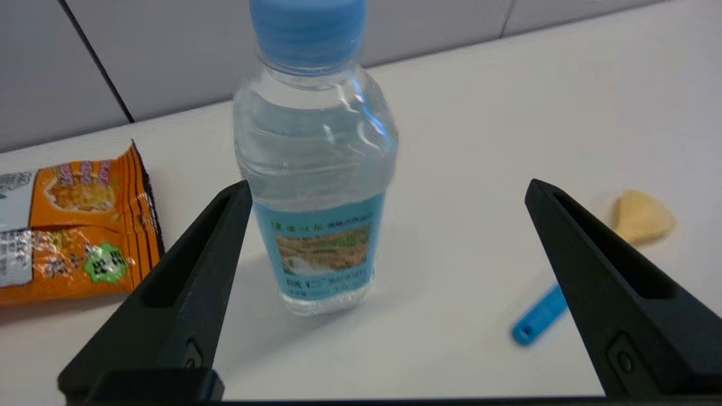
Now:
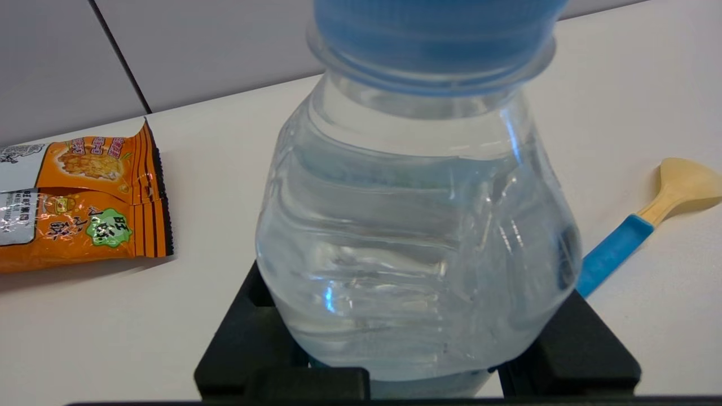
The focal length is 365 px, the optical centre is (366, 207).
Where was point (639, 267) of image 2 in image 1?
hidden
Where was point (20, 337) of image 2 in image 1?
[25, 372]
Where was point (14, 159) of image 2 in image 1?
[3, 193]
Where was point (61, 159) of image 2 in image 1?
[51, 192]
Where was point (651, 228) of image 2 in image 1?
hidden
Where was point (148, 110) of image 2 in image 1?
[130, 119]
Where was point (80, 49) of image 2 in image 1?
[57, 61]
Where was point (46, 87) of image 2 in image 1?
[20, 98]
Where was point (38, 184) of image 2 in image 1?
[31, 222]
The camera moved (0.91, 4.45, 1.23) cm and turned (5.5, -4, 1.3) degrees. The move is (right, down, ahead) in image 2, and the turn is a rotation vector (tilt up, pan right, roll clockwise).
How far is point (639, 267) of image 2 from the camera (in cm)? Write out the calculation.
Same point in image 1: hidden, so can't triangulate
Estimated depth ~ 20.8 cm
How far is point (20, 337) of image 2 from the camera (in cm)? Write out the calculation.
Same point in image 1: (25, 372)
Lens distortion: small
Corrected for the turn = (25, 372) rotated by (-5.5, 4, -1.3) degrees = (59, 412)
Parallax in y = 412 - 337 = 75 px
Pixels from centre = 412 - 207 = 205 px
Depth = (focal length * move down - pixels from centre * move ahead) / parallax = (365 * 4.45 - 205 * 1.23) / 75 = (1624.25 - 252.15) / 75 = 1372.1 / 75 = 18.3 cm
